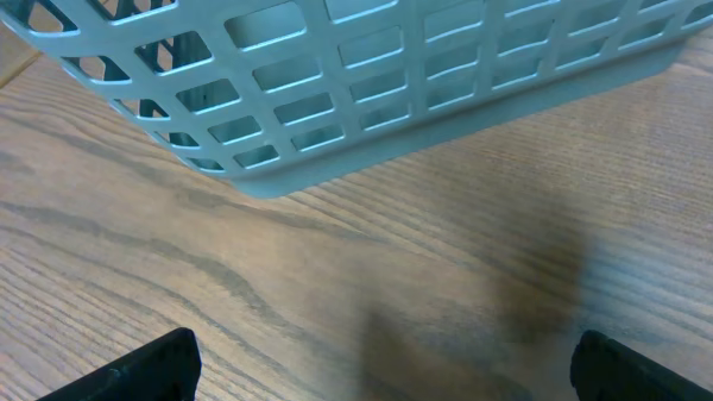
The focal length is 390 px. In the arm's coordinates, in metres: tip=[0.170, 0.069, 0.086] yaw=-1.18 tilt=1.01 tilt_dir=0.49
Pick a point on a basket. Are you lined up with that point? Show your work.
Basket: at (289, 91)
Spot straight below the gripper: (412, 397)
Offset right in the image: about -0.041 m
Offset up in the image: about 0.107 m
Image right, in the arm's axes = (cos(yaw), sin(yaw)) = (cos(-1.18), sin(-1.18)) = (0.381, -0.925)
Image up, in the arm's axes = (-sin(yaw), cos(yaw)) = (0.925, 0.381)
Move = offset right * image right + offset up * image up = -0.041 * (0.381, -0.925) + 0.107 * (0.925, 0.381) = (0.083, 0.079) m
Goal = tip + move = (0.170, 0.069) + (0.083, 0.079) = (0.253, 0.148) m
Length of the move = sqrt(0.083^2 + 0.079^2) = 0.115 m
Lined up (within 0.02 m)? 0.115 >= 0.02, so no
